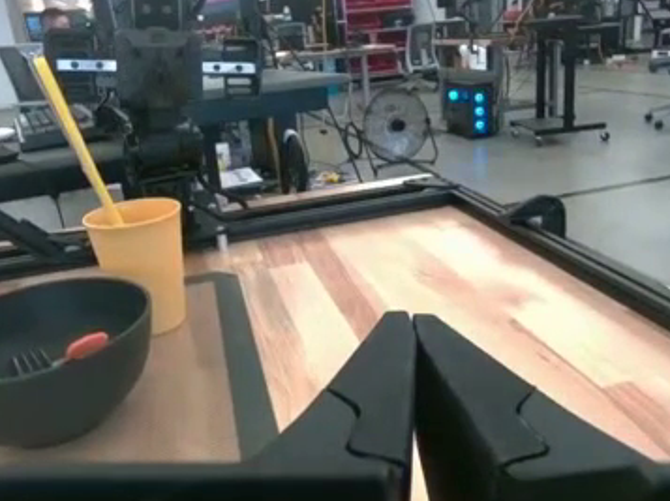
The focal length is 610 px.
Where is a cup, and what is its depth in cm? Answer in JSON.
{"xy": [137, 246], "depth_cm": 49.8}
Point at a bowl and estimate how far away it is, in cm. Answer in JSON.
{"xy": [34, 409], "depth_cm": 34.7}
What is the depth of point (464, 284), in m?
0.579
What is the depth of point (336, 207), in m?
0.809
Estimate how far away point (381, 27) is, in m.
5.347
